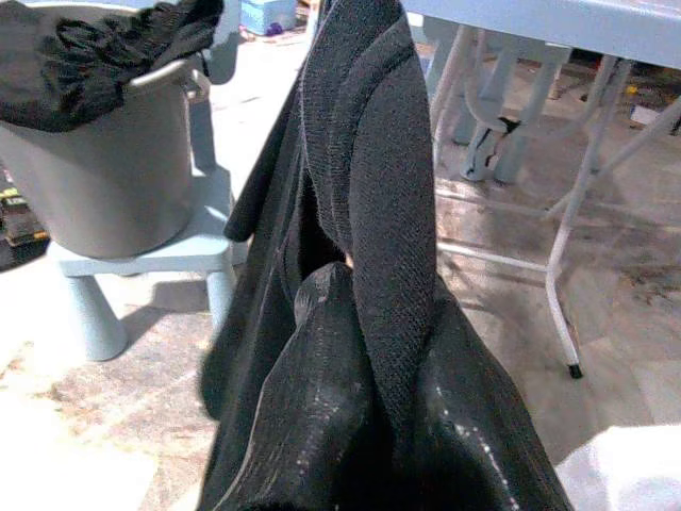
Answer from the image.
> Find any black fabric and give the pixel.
[371, 213]
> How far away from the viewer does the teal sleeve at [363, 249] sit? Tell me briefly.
I'd need a view that shows the teal sleeve, and this one doesn't.
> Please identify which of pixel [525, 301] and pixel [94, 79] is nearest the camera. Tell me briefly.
Going with pixel [94, 79].
